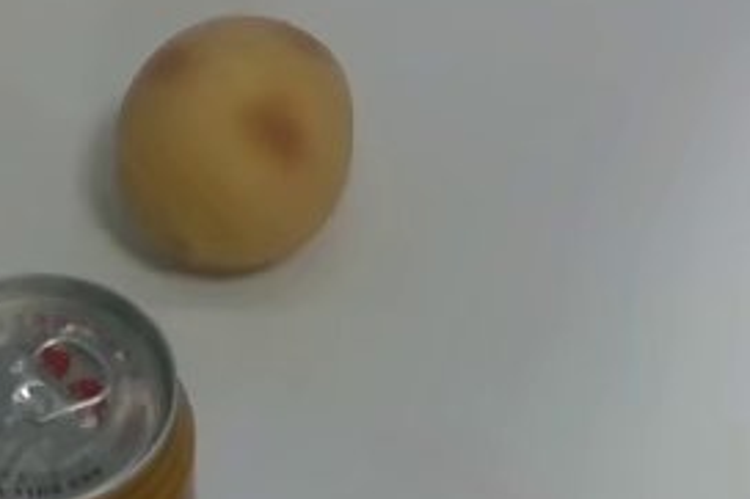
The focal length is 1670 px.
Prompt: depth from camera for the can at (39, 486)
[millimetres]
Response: 331 millimetres

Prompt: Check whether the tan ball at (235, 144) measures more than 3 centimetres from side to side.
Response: yep

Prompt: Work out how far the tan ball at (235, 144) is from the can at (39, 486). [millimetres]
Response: 144 millimetres

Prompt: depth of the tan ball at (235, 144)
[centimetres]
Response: 44.6 centimetres

